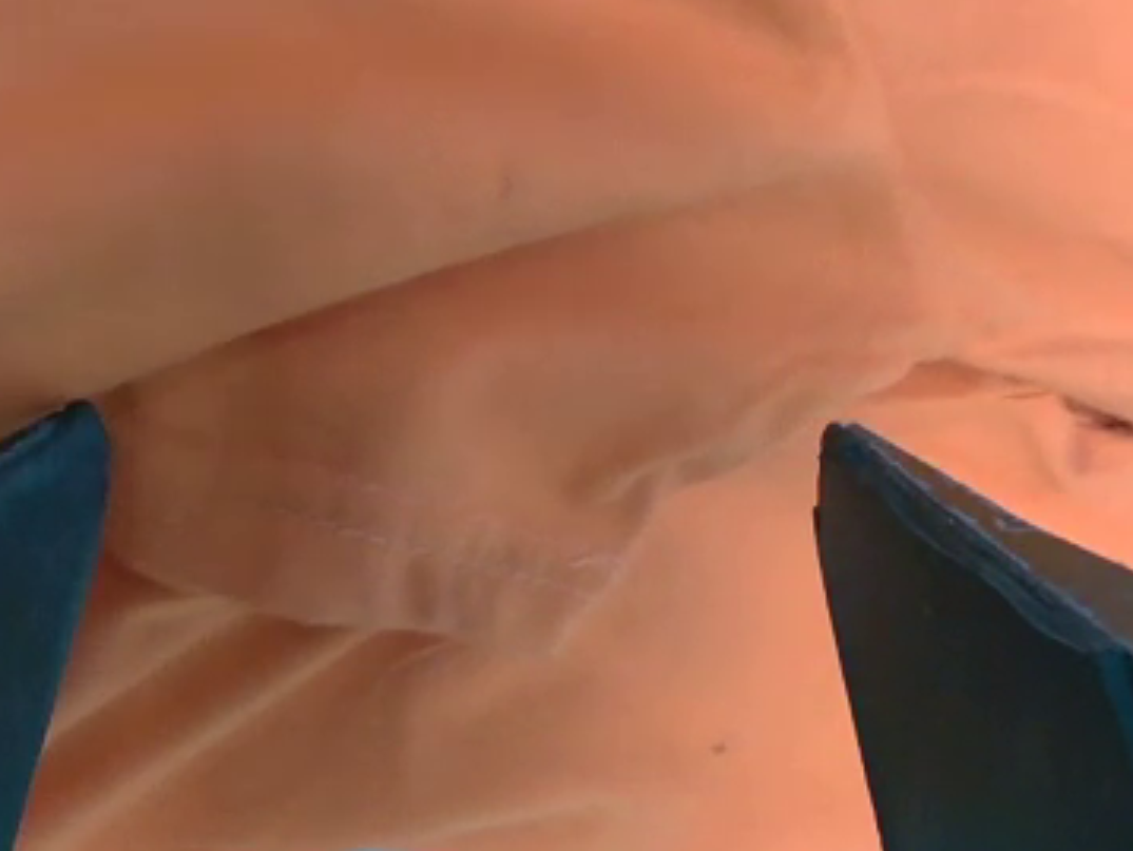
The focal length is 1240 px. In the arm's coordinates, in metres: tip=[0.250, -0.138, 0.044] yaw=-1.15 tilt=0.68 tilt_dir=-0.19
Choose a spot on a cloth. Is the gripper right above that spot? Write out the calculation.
Cloth: at (492, 30)
Where the gripper would land: (400, 385)
Error right in the picture ≈ 0.012 m
Error up in the picture ≈ 0.047 m
Picture right, in the arm's axes = (cos(yaw), sin(yaw)) = (cos(-1.15), sin(-1.15)) = (0.408, -0.913)
Picture up, in the arm's axes = (-sin(yaw), cos(yaw)) = (0.913, 0.408)
Move = error right × picture right + error up × picture up = 0.012 × (0.408, -0.913) + 0.047 × (0.913, 0.408) = (0.048, 0.008) m
New position = tip + move = (0.250, -0.138) + (0.048, 0.008) = (0.298, -0.130) m
Distance to move = √(0.048² + 0.008²) = 0.049 m
Lined up (within 0.02 m)? 0.049 ≥ 0.02, so no
